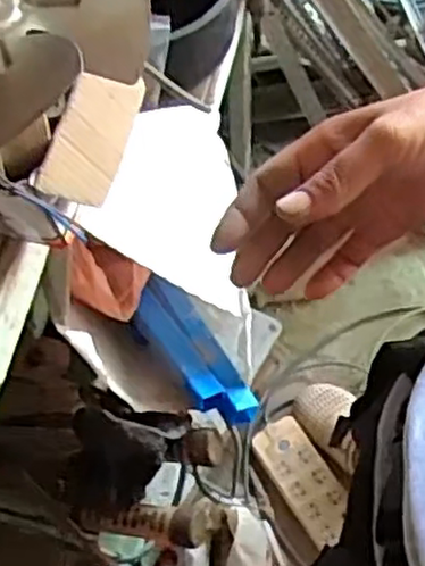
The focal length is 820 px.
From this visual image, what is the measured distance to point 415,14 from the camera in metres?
1.56

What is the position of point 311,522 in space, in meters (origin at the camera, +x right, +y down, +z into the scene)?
(0.157, 0.377, 1.254)

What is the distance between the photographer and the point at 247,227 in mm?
425

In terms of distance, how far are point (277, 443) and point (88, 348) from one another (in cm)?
76.1

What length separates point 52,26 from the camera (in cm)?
42.0

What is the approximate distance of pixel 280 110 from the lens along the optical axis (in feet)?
5.20

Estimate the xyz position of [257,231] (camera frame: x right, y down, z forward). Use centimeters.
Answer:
(2.4, -2.6, 42.9)

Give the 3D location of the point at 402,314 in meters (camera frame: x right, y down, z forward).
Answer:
(0.332, 0.056, 1.408)

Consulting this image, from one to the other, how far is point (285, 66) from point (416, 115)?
3.470 ft

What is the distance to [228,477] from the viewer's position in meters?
1.27

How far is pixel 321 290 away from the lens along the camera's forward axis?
1.489ft

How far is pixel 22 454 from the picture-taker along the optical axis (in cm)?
74.6

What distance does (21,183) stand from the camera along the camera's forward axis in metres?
0.43

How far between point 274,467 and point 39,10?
3.253 feet

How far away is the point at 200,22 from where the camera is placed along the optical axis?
88.7 cm

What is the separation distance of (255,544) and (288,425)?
0.737ft

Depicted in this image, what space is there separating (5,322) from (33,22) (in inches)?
6.92

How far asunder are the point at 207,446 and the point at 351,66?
88.2cm
